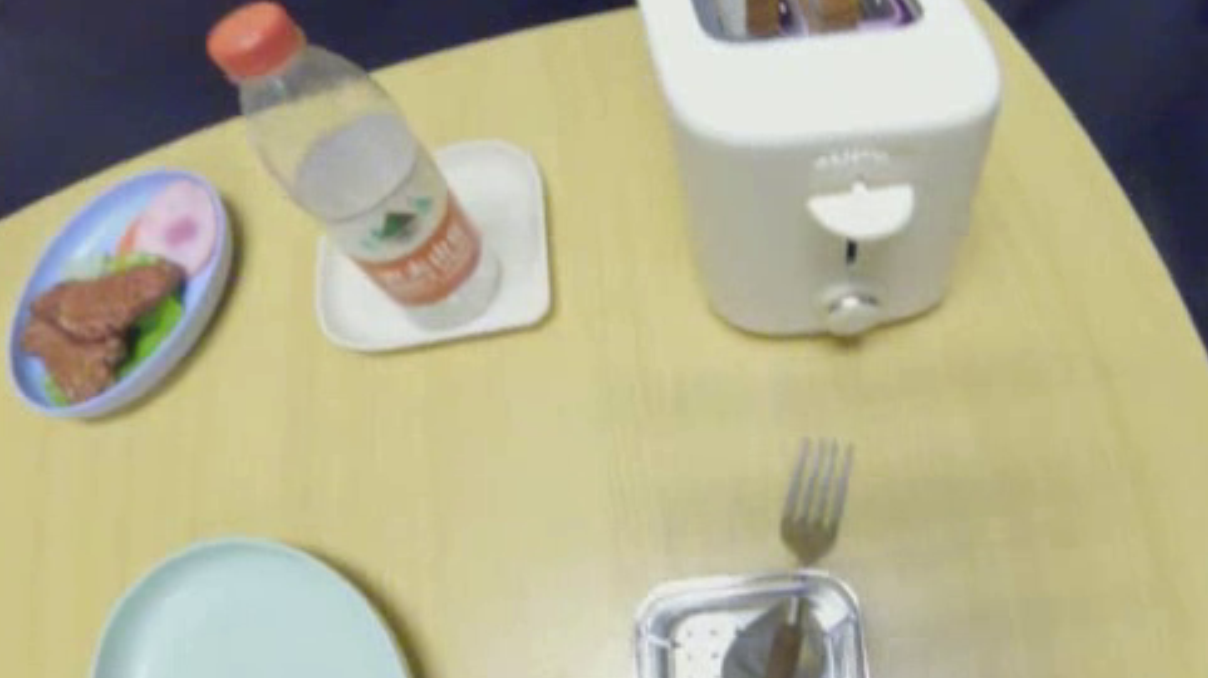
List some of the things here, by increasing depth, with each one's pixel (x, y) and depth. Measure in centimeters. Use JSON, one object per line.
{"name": "plastic bottle", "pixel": [337, 144], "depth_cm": 28.7}
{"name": "brown meat", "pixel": [79, 370], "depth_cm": 46.1}
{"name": "white square plate", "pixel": [501, 187], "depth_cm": 47.2}
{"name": "brown meat", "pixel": [109, 305], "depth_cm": 47.4}
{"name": "blue bowl", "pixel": [89, 244], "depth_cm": 53.3}

